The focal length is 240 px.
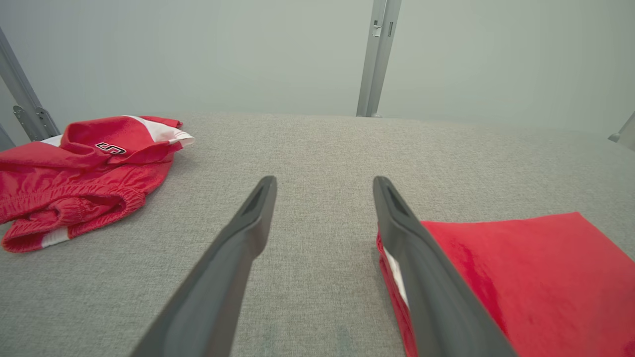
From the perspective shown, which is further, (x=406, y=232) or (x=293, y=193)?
(x=293, y=193)

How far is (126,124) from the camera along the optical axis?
0.25 metres

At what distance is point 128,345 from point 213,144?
22.3 cm

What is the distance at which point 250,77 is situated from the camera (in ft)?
1.97

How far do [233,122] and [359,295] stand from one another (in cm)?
29.9

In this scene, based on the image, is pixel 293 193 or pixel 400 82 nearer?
pixel 293 193

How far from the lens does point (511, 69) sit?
0.65 m

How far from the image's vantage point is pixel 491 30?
588 mm

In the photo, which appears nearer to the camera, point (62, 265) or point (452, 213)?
point (62, 265)

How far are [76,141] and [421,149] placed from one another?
1.241ft

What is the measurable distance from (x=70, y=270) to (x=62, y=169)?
9.5 cm

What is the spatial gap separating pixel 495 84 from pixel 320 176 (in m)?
0.69

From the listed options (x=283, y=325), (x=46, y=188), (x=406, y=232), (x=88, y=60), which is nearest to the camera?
(x=406, y=232)

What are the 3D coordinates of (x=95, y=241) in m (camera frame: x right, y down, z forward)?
(-0.180, 0.057, 0.190)

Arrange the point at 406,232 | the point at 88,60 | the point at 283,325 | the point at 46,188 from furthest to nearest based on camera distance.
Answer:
1. the point at 88,60
2. the point at 46,188
3. the point at 283,325
4. the point at 406,232

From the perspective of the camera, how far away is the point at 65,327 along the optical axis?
0.469 ft

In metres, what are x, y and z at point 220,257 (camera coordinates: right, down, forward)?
(-0.028, 0.025, 0.069)

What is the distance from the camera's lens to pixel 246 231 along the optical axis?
3.09 inches

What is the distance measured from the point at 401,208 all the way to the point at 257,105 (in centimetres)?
62.0

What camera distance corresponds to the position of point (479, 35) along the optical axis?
23.31 inches

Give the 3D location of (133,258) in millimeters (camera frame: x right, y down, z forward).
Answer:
(-142, 67, 182)

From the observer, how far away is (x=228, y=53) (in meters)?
0.56

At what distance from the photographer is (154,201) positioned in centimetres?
22.7
